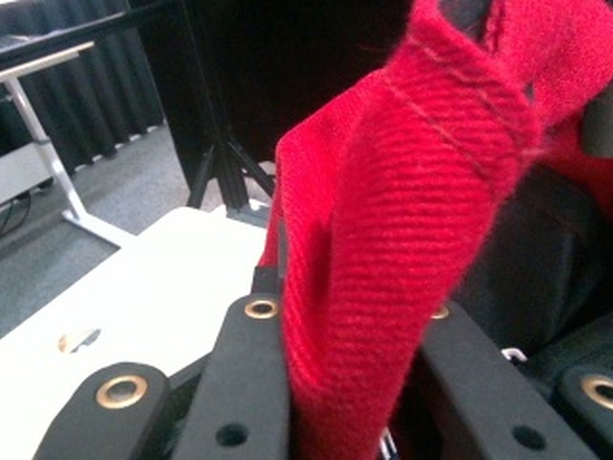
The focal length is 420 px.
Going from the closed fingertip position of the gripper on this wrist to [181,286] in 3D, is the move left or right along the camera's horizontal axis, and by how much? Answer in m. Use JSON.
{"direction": "left", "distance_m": 0.158}

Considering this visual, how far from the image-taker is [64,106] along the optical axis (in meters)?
2.032

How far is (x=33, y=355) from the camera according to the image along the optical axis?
0.439 m

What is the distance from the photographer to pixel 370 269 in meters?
0.068

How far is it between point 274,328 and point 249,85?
1548 millimetres

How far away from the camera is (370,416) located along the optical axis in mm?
61

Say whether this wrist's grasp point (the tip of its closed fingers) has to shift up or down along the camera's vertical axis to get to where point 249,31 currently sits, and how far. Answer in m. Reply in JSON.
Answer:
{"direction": "up", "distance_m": 0.666}

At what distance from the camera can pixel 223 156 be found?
1.571 m

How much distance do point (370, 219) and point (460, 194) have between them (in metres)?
0.014

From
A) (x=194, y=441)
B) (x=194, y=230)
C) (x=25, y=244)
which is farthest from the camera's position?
(x=25, y=244)

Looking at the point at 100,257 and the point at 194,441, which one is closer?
the point at 194,441

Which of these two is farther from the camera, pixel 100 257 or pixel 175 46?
pixel 100 257

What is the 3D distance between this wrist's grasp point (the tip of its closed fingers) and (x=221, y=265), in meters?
0.433

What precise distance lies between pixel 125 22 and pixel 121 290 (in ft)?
3.172

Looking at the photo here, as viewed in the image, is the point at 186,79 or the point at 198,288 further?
the point at 186,79

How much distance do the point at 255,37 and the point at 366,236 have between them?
1465 mm

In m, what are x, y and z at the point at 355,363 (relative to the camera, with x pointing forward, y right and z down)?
(0.060, 0.007, 0.019)

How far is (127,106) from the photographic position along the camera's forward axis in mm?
2329

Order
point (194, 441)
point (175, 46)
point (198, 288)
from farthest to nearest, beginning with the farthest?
1. point (175, 46)
2. point (198, 288)
3. point (194, 441)

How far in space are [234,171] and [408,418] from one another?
1.610 metres

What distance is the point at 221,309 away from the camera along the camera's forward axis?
46.7 cm

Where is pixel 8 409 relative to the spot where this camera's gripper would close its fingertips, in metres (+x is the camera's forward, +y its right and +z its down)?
(0.275, -0.295, 0.168)

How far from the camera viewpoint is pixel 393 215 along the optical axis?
0.065 meters

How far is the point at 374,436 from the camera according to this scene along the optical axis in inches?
2.49

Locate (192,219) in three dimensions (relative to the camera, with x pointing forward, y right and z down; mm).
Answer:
(622, -173, -16)

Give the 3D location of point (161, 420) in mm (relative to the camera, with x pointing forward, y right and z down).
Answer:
(58, -21, 27)

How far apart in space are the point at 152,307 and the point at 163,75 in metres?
1.120
